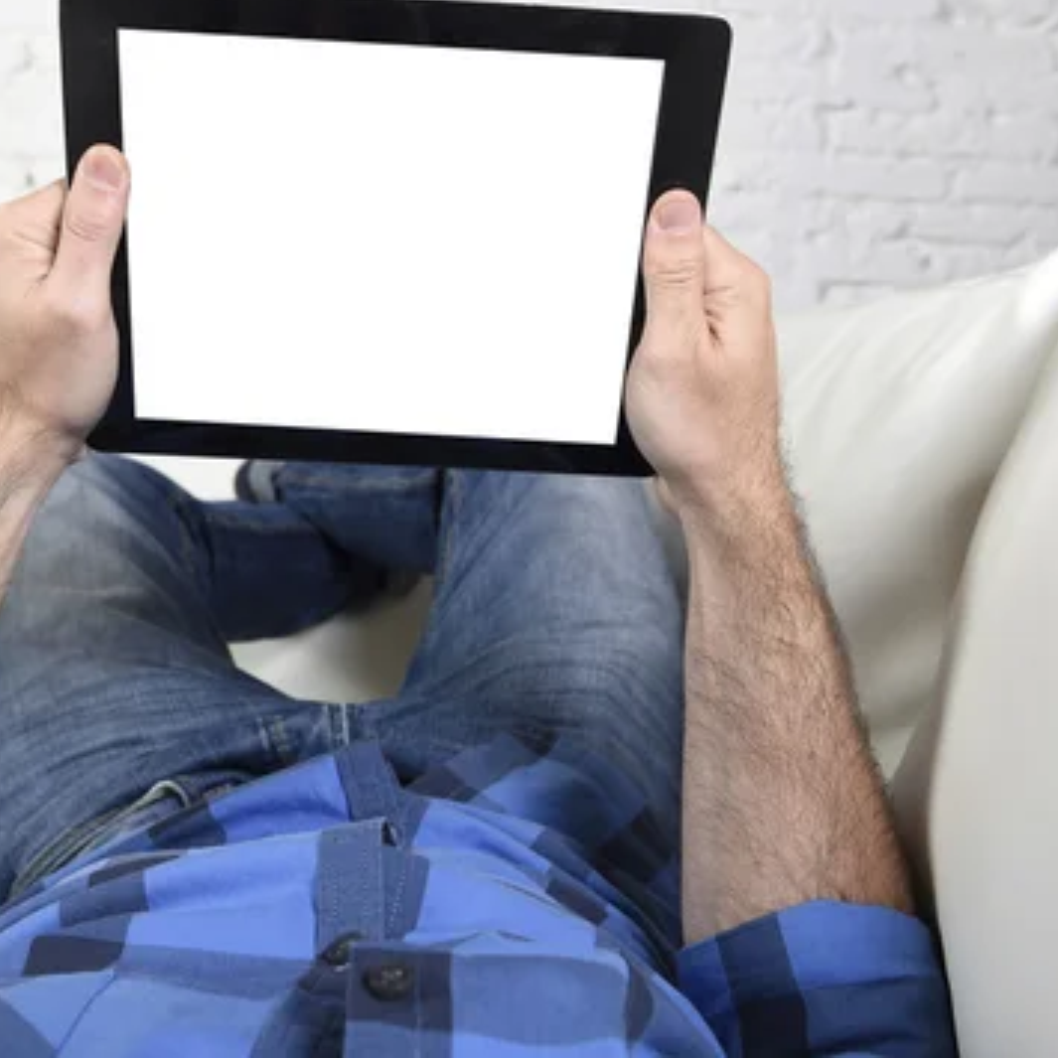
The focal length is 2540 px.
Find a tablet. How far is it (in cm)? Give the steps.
Position in the image: (382, 216)
Endpoints: (67, 168), (704, 198)
Apparent size = √((704 - 67)² + (198 - 168)²) = 638 px
True size ≈ 26.2 cm
Depth = focal length · true size / apparent size = 2540 · 26.2 / 638 = 104.3 cm
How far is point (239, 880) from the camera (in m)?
0.992
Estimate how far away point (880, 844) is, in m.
1.011
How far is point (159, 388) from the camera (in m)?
1.076
